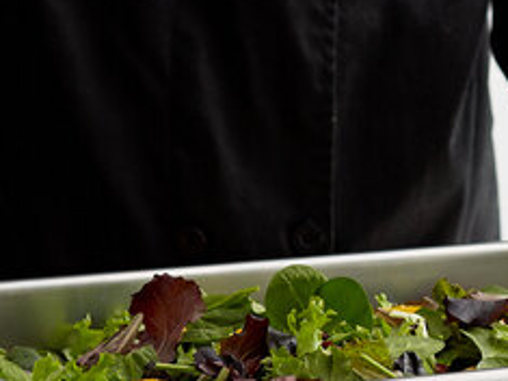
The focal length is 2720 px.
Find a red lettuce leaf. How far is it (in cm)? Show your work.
Pixel: (167, 312)
Edges: (161, 362), (176, 276)
Size in pixels = √((176 − 161)² + (362 − 276)²) = 87 px
True size ≈ 4.3 cm
Depth = focal length × true size ÷ size in pixels = 2720 × 4.3 ÷ 87 = 134.4 cm
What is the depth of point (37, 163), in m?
1.654
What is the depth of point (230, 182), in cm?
165.0
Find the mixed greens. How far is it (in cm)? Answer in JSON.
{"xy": [357, 336], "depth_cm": 131.8}
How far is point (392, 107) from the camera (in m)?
1.674
